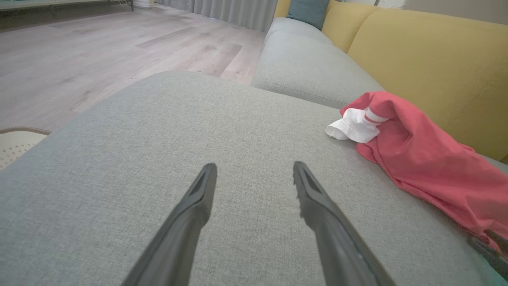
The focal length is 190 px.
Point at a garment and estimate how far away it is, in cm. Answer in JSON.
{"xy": [436, 168], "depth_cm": 23.7}
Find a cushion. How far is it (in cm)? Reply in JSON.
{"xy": [306, 70], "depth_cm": 67.9}
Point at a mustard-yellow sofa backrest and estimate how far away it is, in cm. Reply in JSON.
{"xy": [433, 56], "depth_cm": 67.5}
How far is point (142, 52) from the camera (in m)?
1.418
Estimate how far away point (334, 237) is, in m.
0.065
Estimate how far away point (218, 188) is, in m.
0.211
